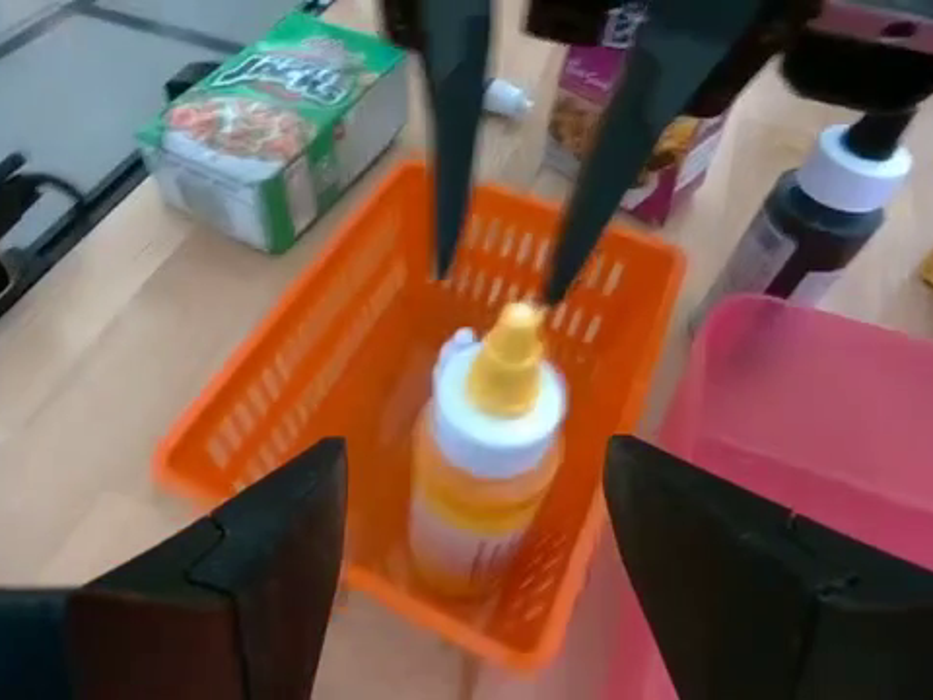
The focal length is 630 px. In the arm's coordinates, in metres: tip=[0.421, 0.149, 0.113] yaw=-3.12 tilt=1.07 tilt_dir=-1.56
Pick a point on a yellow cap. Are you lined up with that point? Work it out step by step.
Yellow cap: at (502, 380)
Spot straight below the gripper: (441, 648)
Offset right in the image ≈ 0.006 m
Offset up in the image ≈ 0.018 m
Image right, in the arm's axes = (cos(yaw), sin(yaw)) = (cos(-3.12), sin(-3.12)) = (-1.000, -0.022)
Image up, in the arm's axes = (-sin(yaw), cos(yaw)) = (0.022, -1.000)
Move = offset right × image right + offset up × image up = 0.006 × (-1.000, -0.022) + 0.018 × (0.022, -1.000) = (-0.006, -0.018) m
Goal = tip + move = (0.421, 0.149) + (-0.006, -0.018) = (0.415, 0.131) m
Length of the move = √((-0.006)² + (-0.018)²) = 0.019 m
Lined up (within 0.02 m)? 0.019 < 0.02, so yes
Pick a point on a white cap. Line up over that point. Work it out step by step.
White cap: at (852, 183)
Spot straight below the gripper: (441, 648)
Offset right in the image ≈ 0.121 m
Offset up in the image ≈ 0.104 m
Image right, in the arm's axes = (cos(yaw), sin(yaw)) = (cos(-3.12), sin(-3.12)) = (-1.000, -0.022)
Image up, in the arm's axes = (-sin(yaw), cos(yaw)) = (0.022, -1.000)
Move = offset right × image right + offset up × image up = 0.121 × (-1.000, -0.022) + 0.104 × (0.022, -1.000) = (-0.119, -0.107) m
Goal = tip + move = (0.421, 0.149) + (-0.119, -0.107) = (0.302, 0.042) m
Length of the move = √((-0.119)² + (-0.107)²) = 0.160 m
Already lined up (within 0.02 m)? 0.160 ≥ 0.02, so no
